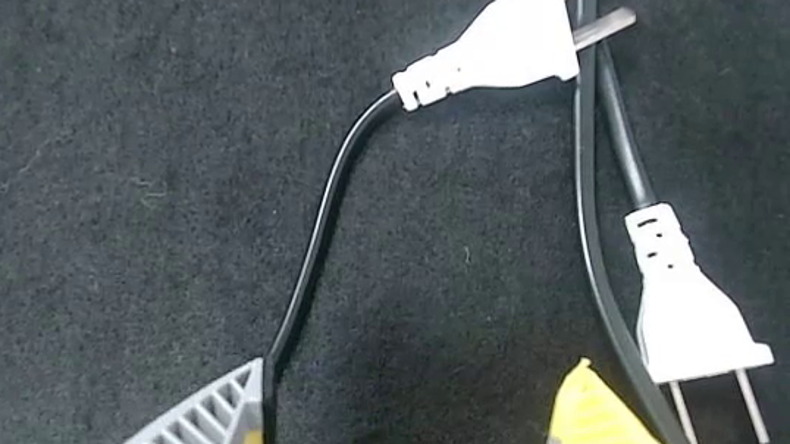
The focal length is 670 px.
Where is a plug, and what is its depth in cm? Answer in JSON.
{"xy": [693, 334], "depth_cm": 13.8}
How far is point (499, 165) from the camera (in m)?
0.16
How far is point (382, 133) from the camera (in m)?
0.16
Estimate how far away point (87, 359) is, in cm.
16.1
